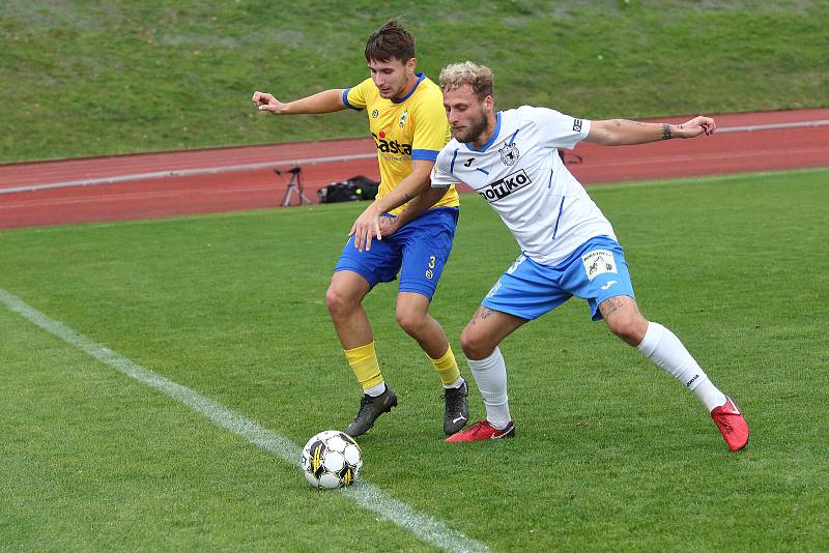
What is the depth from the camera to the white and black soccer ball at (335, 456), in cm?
1048.4
